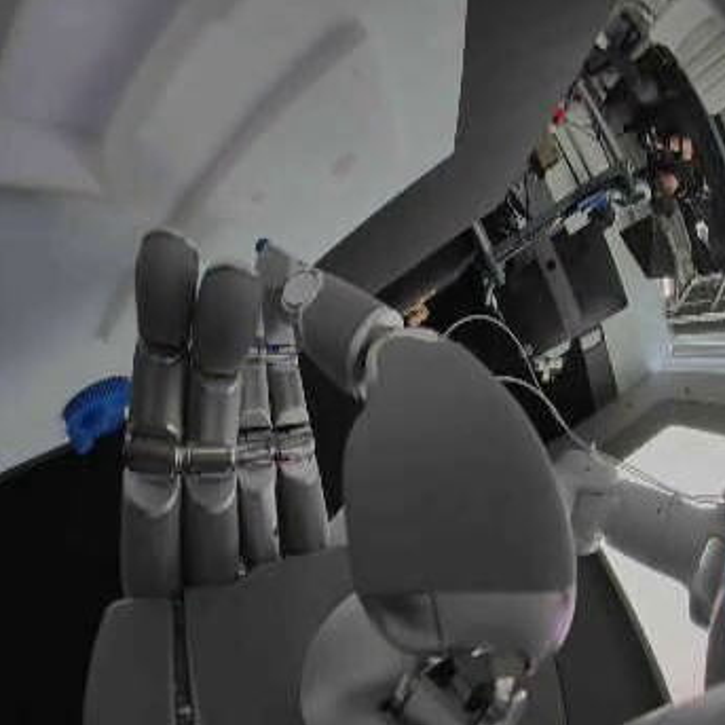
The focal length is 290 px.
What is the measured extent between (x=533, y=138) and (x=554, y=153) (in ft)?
3.165

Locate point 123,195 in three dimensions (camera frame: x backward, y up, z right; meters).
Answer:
(-0.072, 0.051, -0.084)

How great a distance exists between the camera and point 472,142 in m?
0.221

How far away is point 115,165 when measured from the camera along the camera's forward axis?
6.1cm

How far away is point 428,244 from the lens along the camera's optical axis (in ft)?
1.632

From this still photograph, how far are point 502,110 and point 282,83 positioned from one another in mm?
202

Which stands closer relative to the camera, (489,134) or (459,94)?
(459,94)

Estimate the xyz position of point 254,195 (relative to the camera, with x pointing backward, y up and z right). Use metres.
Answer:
(-0.123, 0.066, -0.051)

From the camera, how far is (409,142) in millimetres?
166

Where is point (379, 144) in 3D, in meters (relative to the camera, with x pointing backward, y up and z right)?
(-0.150, 0.102, 0.012)

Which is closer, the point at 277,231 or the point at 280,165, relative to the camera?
the point at 280,165

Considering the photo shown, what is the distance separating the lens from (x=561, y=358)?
1861 millimetres

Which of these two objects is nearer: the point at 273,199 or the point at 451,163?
the point at 273,199

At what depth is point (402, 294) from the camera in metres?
1.377

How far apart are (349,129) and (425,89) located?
0.158ft

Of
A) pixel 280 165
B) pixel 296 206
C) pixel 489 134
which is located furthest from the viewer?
pixel 489 134

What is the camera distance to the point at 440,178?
0.258 metres

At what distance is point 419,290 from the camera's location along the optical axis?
1.384 metres

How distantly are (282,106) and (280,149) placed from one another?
0.020 meters

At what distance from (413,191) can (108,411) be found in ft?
1.004

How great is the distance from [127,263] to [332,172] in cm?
11.3

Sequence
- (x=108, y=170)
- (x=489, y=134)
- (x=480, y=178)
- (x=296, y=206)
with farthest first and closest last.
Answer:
(x=480, y=178), (x=489, y=134), (x=296, y=206), (x=108, y=170)

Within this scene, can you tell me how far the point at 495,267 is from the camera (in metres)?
1.031
